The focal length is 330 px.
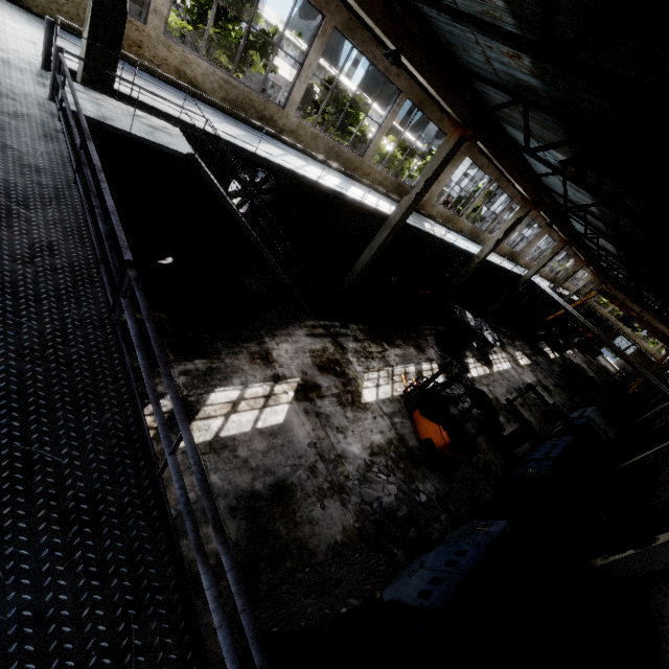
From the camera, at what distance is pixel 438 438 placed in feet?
32.9

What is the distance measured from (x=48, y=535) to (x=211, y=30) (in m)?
26.0

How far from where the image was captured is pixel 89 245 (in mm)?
3246

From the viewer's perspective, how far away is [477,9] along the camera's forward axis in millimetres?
8359

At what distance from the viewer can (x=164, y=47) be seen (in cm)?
833

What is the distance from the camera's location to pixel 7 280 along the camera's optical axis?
253 cm

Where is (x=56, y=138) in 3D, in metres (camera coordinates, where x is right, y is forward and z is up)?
(-3.51, 4.23, 2.48)

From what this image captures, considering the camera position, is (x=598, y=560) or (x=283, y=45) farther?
(x=283, y=45)

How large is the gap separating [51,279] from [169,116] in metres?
6.45

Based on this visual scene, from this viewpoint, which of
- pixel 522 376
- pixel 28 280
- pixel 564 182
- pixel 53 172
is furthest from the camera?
pixel 522 376

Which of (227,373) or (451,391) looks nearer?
(227,373)

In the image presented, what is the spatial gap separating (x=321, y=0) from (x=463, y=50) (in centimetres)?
519

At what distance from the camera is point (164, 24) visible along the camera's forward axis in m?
8.03

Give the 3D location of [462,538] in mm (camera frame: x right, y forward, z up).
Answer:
(2795, 7301, -4460)

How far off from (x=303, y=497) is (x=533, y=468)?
26.4 feet

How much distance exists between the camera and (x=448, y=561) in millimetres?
6309

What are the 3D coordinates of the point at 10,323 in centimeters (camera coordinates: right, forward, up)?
(-224, 232, 8)

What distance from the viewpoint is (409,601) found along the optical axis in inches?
213

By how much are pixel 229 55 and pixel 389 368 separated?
921 inches

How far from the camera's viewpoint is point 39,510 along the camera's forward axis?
1734 mm

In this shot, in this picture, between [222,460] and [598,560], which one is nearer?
[222,460]

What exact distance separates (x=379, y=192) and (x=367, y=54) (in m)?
5.58

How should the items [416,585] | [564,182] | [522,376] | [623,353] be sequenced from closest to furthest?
[416,585], [564,182], [522,376], [623,353]
